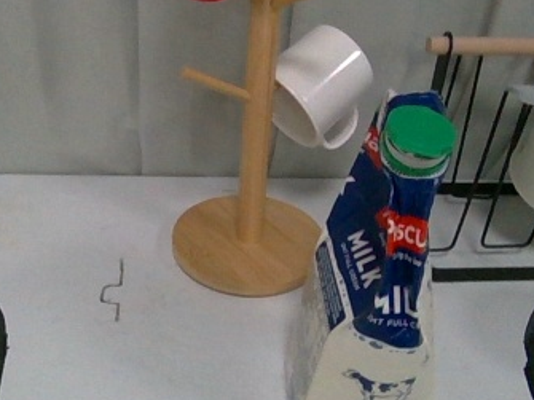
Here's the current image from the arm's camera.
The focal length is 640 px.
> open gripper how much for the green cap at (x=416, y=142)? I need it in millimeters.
30 mm
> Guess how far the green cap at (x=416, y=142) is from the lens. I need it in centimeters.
27 cm
